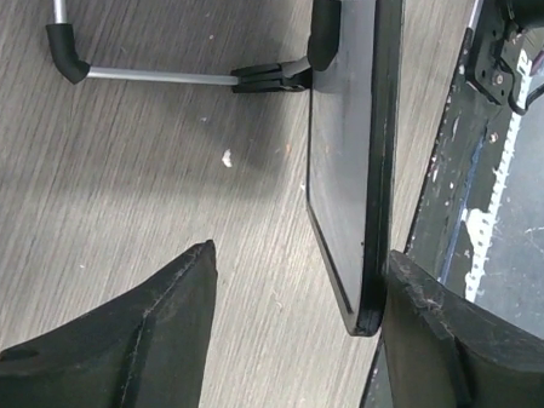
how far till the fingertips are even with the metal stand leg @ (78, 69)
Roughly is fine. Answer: ~11 cm
